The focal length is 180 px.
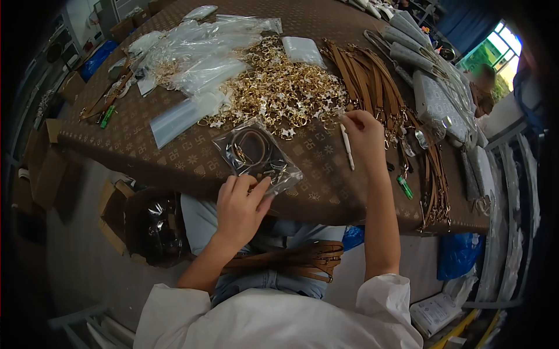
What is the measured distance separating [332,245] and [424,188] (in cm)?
33.9

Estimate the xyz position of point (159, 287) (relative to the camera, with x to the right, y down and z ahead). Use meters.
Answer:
(-0.201, 0.190, 0.206)

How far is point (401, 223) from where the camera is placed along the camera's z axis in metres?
0.377

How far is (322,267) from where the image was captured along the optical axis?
0.464 metres

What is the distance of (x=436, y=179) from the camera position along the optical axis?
0.395m

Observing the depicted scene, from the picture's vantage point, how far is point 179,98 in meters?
0.373

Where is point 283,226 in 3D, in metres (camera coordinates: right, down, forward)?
(0.019, 0.211, 0.709)

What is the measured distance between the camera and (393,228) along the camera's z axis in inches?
10.49

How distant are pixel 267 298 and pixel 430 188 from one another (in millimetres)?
529

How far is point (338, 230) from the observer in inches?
20.85

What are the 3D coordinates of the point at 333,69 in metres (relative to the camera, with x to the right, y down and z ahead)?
(0.175, -0.342, 0.485)

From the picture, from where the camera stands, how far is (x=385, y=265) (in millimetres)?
267

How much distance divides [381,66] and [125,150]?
754 mm

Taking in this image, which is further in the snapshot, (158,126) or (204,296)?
(158,126)

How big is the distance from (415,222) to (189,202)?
0.671m

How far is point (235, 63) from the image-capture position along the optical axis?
40.0 cm

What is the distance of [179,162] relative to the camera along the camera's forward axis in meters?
0.326

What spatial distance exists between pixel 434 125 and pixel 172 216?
879mm

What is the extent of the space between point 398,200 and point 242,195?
1.266ft
